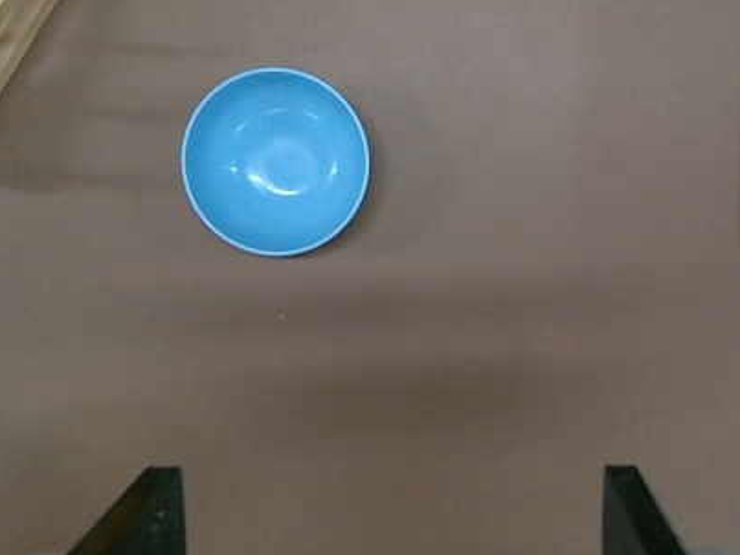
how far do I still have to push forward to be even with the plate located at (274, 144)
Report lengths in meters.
0.388 m

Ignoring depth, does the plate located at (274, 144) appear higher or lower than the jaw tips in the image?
higher

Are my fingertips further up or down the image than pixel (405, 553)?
up

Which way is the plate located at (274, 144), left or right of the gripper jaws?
left

